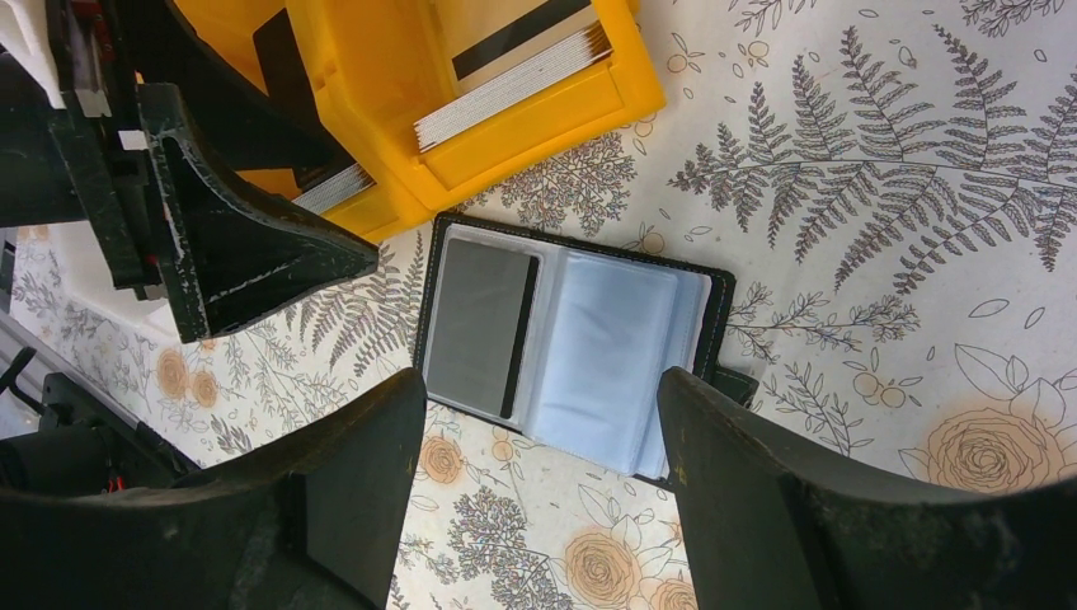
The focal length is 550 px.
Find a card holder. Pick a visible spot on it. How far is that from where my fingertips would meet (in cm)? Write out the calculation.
Where the fingertips would meet: pixel (540, 379), depth ≈ 14.9 cm
Card holder: pixel (559, 317), depth ≈ 26.5 cm
Ahead = object depth − fingertip depth = 26.5 − 14.9 = 11.6 cm
Right of the fingertips ≈ 0.8 cm
Down from the fingertips ≈ -1.5 cm
Total distance = √(ahead² + right² + down²) = √(11.6² + 0.8² + (-1.5)²) = 11.7 cm
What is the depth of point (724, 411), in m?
0.105
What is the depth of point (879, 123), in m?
0.211
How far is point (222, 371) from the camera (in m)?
0.395
